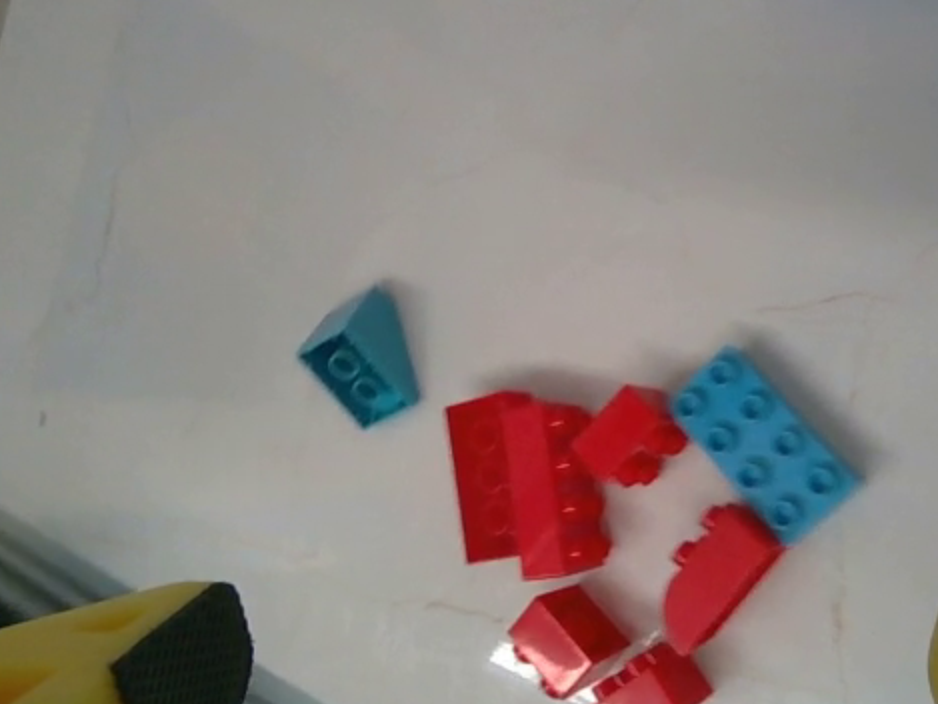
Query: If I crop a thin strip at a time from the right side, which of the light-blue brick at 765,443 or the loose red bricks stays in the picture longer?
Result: The loose red bricks.
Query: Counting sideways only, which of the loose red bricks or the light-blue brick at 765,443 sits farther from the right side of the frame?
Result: The loose red bricks.
